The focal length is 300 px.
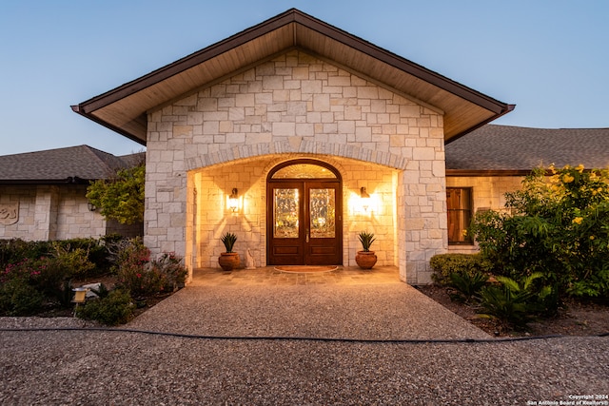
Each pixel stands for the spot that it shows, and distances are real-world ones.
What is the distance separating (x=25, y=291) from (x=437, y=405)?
575 cm

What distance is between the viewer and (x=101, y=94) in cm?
562

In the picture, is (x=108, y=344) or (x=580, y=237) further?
(x=580, y=237)

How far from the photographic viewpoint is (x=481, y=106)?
5836 millimetres

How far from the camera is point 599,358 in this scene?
9.53 feet

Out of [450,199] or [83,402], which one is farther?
[450,199]

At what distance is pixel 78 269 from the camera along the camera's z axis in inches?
269

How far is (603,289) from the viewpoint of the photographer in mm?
4566

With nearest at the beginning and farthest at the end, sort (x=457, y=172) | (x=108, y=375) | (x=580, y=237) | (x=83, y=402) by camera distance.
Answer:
(x=83, y=402) < (x=108, y=375) < (x=580, y=237) < (x=457, y=172)

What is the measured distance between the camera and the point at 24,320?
4.12 meters

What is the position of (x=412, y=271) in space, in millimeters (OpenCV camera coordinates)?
(2305, 1462, 6320)

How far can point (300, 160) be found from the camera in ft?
29.2

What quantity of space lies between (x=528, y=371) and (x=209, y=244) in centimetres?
764

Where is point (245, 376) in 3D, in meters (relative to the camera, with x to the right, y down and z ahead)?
(-0.51, 1.52, 2.60)

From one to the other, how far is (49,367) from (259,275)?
483 centimetres

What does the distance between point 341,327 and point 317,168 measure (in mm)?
5767

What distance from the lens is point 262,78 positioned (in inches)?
257

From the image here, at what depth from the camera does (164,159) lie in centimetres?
638

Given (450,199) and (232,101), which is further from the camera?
(450,199)

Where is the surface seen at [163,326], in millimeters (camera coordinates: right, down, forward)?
(-1844, 1614, 3865)

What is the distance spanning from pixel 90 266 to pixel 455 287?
801cm

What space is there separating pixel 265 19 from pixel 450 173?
19.0 feet

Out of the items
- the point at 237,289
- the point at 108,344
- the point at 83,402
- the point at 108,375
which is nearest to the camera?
the point at 83,402
